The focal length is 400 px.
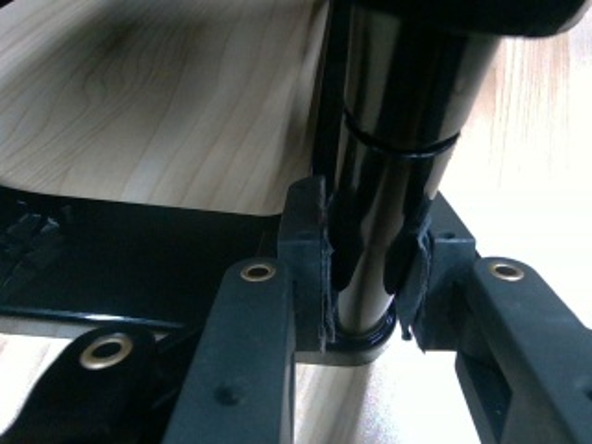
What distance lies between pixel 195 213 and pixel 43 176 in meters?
0.067

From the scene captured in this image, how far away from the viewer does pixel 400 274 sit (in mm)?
86

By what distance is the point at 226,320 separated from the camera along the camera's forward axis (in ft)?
0.206

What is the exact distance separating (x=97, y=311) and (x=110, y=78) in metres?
0.119

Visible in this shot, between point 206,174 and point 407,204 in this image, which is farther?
point 206,174

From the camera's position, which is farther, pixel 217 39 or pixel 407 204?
pixel 217 39

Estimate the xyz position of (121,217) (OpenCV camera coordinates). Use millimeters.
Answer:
(-50, -1, 120)

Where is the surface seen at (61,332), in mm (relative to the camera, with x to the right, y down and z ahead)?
(-57, 27, 103)

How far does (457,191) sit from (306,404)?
9.1 cm

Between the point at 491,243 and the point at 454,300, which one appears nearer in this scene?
the point at 454,300

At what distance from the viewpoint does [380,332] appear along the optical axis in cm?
10.2

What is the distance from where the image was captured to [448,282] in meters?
0.079

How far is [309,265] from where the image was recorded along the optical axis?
0.260ft

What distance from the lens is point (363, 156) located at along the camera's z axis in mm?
64

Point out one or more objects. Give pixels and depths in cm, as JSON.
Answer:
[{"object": "glossy black post", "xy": [393, 139], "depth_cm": 5.9}]

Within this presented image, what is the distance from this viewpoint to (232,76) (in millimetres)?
182

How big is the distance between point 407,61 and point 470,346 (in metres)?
0.055

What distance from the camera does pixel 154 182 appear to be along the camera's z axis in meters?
0.148
